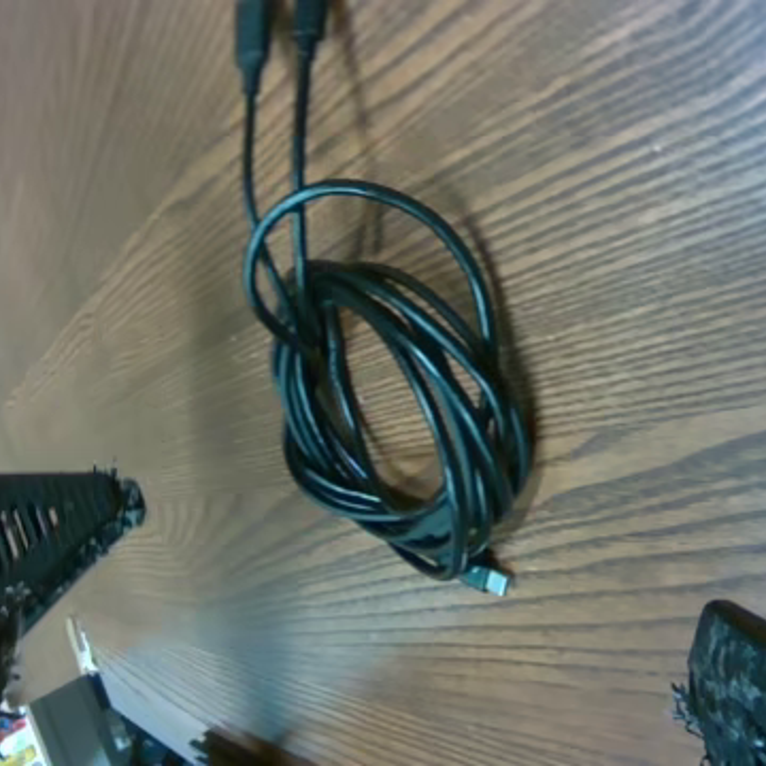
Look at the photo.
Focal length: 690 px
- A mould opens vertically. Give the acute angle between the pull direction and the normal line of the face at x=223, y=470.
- Roughly 0°
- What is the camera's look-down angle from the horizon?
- Roughly 38°
